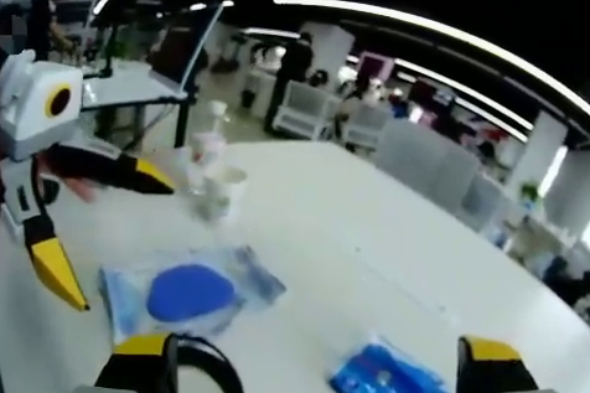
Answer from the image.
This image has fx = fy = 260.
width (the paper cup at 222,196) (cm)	6.2
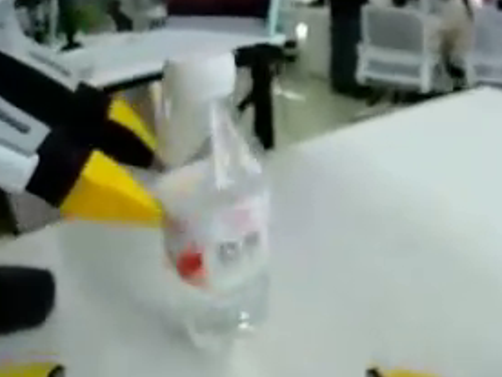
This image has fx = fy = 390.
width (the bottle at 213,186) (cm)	5.0
